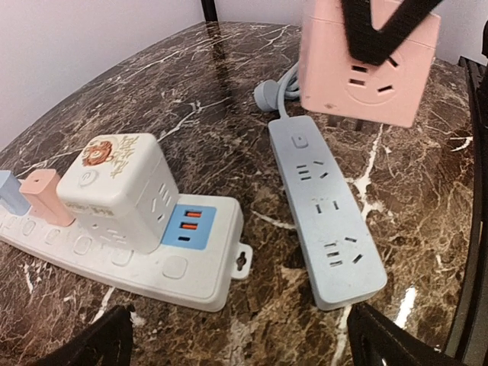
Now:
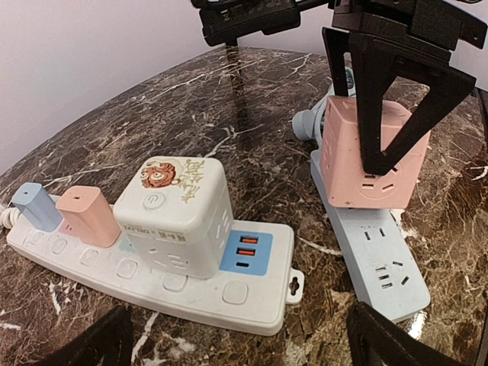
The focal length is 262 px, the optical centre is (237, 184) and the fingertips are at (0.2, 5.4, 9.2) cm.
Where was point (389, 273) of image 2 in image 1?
[340, 250]
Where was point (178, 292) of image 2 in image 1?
[123, 266]
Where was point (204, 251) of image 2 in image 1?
[136, 224]
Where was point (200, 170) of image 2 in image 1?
[132, 146]
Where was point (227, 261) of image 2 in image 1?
[170, 235]
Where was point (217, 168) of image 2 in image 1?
[149, 142]
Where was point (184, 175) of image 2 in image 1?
[117, 152]
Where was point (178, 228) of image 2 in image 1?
[104, 202]
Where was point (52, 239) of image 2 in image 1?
[23, 222]
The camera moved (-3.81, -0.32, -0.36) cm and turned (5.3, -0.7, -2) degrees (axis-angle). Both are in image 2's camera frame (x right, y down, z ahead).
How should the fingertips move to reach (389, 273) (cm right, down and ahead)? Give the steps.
Same point in image 1: (340, 250)
Lens distortion: too large to triangulate
Estimated depth ≈ 14.7 cm
Right of the camera ≈ 10.1 cm
Down from the camera ≈ 6.0 cm
From the fingertips = (right, down, depth) − fingertips = (10.1, 6.0, 14.7) − (0.2, 5.4, 9.2) = (9.9, 0.6, 5.5) cm
If I closed now, would that point be between the fingertips? no
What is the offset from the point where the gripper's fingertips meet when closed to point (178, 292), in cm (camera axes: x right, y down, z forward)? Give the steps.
Same point in image 1: (123, 266)
Lens distortion: too large to triangulate
Estimated depth ≈ 15.9 cm
Right of the camera ≈ -3.9 cm
Down from the camera ≈ 7.1 cm
From the fingertips = (right, down, depth) − fingertips = (-3.9, 7.1, 15.9) − (0.2, 5.4, 9.2) = (-4.1, 1.7, 6.7) cm
If I closed now, would that point be between the fingertips? no
